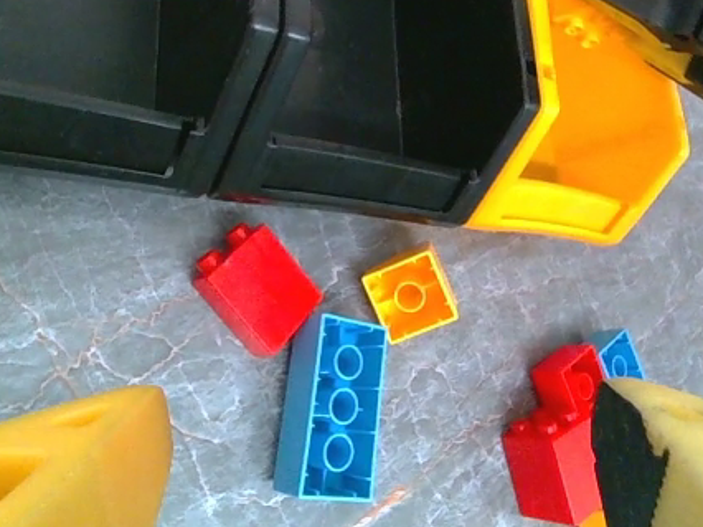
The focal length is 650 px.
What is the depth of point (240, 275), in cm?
23.6
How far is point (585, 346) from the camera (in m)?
0.337
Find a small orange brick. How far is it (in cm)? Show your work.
Position in the image: (410, 294)
Edges: (374, 310), (447, 281)
Span in pixels = √((447 − 374)² + (310 − 281)²) = 79 px
True span ≈ 3.4 cm
Depth = focal length × true span / span in pixels = 650 × 3.4 / 79 = 28.0 cm
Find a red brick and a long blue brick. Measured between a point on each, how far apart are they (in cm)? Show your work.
Red brick: pixel (258, 288), depth ≈ 23.9 cm
Long blue brick: pixel (332, 405), depth ≈ 24.6 cm
Offset across the image ≈ 5.3 cm
Depth offset = 24.6 − 23.9 = 0.7 cm
Total distance = √(offset across the image² + depth offset²) = √(5.3² + 0.7²) = 5.3 cm
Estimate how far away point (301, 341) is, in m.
0.248
